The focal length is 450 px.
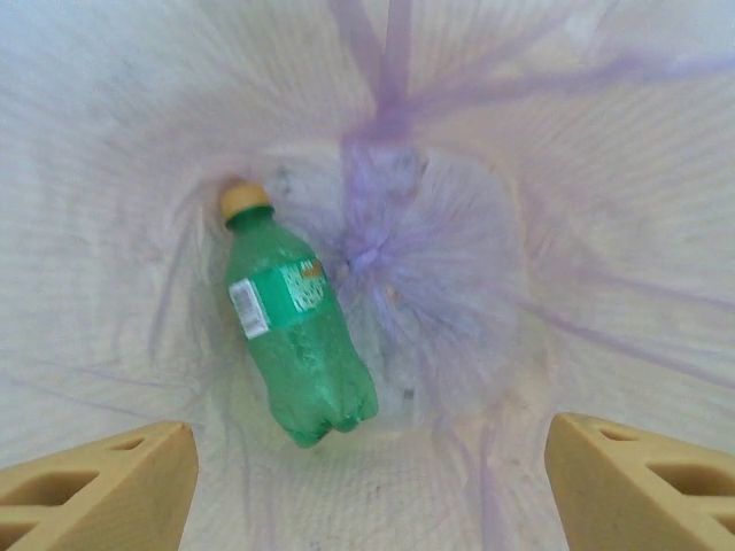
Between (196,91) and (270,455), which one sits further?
(270,455)

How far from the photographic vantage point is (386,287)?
0.304 meters

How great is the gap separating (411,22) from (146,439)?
16.7 cm

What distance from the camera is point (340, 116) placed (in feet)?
0.828

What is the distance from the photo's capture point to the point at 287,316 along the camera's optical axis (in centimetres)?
25.1

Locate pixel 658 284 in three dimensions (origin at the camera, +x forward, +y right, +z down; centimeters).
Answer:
(16.7, 11.1, 0.4)

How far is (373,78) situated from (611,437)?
0.184 m

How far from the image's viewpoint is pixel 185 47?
166 millimetres

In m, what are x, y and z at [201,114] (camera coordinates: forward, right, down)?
(0.203, -0.073, -0.072)

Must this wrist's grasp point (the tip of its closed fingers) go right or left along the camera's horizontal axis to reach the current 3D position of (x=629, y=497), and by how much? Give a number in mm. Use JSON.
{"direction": "right", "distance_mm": 39}

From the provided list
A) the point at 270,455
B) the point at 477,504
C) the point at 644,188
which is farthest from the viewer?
the point at 270,455

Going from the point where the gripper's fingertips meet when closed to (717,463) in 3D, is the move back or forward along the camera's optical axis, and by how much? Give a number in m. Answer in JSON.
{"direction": "back", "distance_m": 0.024}

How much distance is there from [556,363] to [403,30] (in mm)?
201

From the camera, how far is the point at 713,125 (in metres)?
0.122

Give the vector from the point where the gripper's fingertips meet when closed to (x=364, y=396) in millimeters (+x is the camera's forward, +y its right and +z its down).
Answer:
(179, 0, 41)

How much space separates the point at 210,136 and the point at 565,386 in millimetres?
237

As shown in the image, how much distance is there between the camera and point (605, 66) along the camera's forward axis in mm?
153

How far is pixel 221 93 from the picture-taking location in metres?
0.196

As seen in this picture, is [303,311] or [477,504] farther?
[303,311]

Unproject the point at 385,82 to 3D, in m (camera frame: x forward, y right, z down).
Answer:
(0.214, 0.011, -0.091)

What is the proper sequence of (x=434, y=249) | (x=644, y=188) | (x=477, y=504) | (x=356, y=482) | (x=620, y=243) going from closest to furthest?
(x=644, y=188) < (x=620, y=243) < (x=477, y=504) < (x=356, y=482) < (x=434, y=249)

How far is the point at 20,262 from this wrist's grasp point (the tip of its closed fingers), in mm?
133

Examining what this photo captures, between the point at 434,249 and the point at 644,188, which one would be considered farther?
the point at 434,249

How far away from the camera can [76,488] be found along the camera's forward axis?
0.072 m

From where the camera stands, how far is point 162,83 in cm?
17.5

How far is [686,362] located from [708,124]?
0.270ft

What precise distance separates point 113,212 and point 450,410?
0.744 ft
